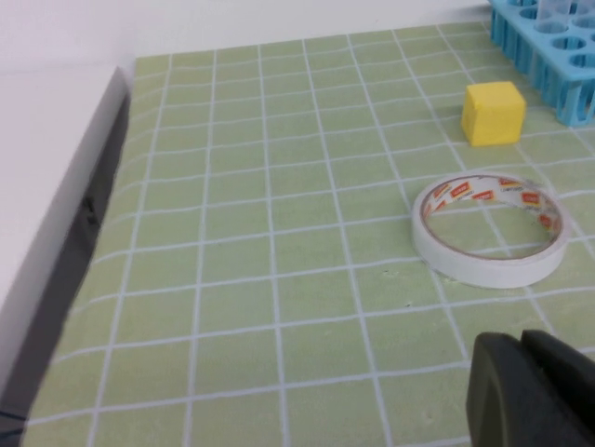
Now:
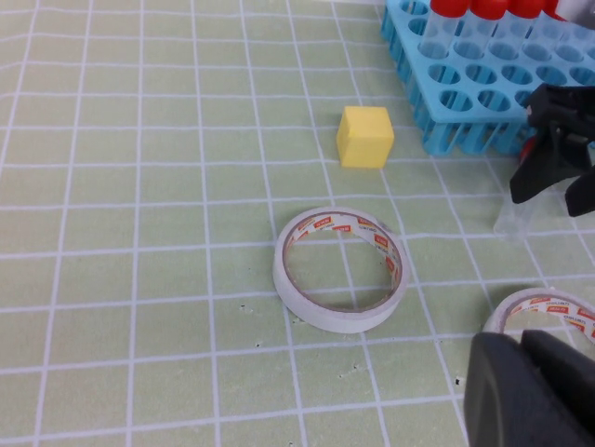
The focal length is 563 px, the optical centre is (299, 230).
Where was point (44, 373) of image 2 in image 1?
[194, 341]
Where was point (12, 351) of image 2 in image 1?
[162, 324]
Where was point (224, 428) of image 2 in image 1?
[383, 382]
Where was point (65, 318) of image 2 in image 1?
[210, 294]
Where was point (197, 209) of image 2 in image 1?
[327, 196]
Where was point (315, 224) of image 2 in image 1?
[452, 193]
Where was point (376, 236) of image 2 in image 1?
[524, 194]
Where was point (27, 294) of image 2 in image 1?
[174, 277]
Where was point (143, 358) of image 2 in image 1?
[289, 322]
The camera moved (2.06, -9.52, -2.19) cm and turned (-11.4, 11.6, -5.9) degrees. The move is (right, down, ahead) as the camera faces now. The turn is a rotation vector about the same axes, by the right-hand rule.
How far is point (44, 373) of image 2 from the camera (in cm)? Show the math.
Match in image 1: (194, 341)
Lens distortion: small
Corrected for the turn = (194, 341) rotated by (11.4, -11.6, 5.9) degrees = (67, 213)
Parallax in y = 213 - 373 = -160 px
Pixels from centre = 213 - 230 = -17 px
Depth = (focal length × move down - pixels from centre × move ahead) / parallax = (563 × (-9.52) - (-17) × (-2.19)) / (-160) = (-5359.76 - 37.23) / (-160) = -5396.99 / (-160) = 33.7 cm
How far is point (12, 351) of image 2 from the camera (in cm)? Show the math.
Match in image 1: (162, 324)
Lens distortion: small
Corrected for the turn = (162, 324) rotated by (11.4, -11.6, 5.9) degrees = (32, 192)
Parallax in y = 192 - 351 = -159 px
Pixels from centre = 192 - 230 = -38 px
Depth = (focal length × move down - pixels from centre × move ahead) / parallax = (563 × (-9.52) - (-38) × (-2.19)) / (-159) = (-5359.76 - 83.22) / (-159) = -5442.98 / (-159) = 34.2 cm
